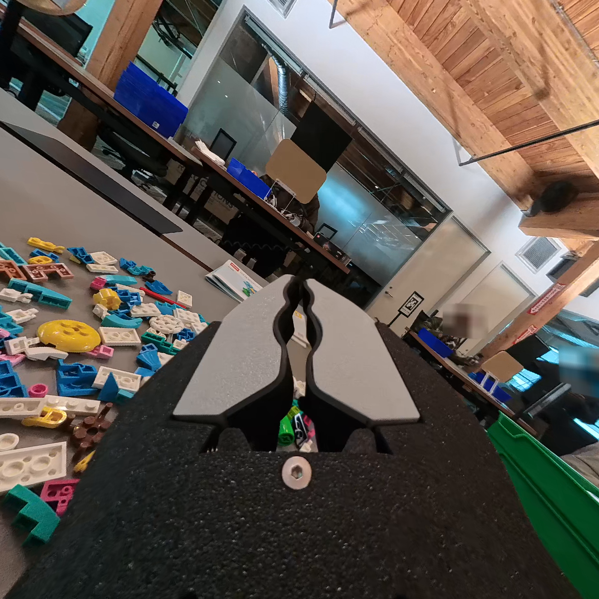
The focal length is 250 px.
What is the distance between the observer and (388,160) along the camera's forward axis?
3.57 m

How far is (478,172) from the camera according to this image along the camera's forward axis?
3.59m

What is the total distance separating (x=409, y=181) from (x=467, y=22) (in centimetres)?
155.8

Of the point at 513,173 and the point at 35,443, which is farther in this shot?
the point at 513,173

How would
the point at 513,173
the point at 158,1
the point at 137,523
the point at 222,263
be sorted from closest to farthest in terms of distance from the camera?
the point at 137,523, the point at 222,263, the point at 158,1, the point at 513,173

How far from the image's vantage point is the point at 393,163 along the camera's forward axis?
3583 mm

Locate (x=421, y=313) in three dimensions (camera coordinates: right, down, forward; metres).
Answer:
(1.518, 0.172, 3.114)

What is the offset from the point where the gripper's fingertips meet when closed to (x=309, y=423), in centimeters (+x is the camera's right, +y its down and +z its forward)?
(0.9, 13.1, 10.4)

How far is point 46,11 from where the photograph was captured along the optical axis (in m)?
0.27

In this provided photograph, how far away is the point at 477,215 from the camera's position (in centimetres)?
377.9

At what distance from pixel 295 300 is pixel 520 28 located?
3.44 meters

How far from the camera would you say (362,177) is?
3632 millimetres

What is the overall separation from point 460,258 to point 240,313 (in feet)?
15.60

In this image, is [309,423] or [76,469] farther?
[309,423]

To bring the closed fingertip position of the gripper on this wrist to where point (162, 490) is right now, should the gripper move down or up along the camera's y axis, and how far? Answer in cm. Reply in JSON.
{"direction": "down", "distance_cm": 4.5}

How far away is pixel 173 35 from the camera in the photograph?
328.3 cm

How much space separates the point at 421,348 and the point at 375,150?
278.3cm

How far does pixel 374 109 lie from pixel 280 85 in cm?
129.0

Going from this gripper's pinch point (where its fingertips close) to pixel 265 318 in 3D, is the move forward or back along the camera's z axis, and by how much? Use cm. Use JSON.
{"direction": "back", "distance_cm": 4.7}

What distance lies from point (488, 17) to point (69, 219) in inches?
131.05

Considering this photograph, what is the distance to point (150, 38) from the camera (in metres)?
3.26

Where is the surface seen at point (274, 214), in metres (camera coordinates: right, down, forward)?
(-0.154, -0.530, 1.560)

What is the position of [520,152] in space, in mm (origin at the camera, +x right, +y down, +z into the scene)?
(2979, -1981, 3392)

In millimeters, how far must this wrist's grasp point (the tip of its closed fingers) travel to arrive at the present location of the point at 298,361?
241

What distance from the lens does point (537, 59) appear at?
6.944ft

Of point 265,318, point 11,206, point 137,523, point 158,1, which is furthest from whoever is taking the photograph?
point 158,1

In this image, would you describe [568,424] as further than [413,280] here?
No
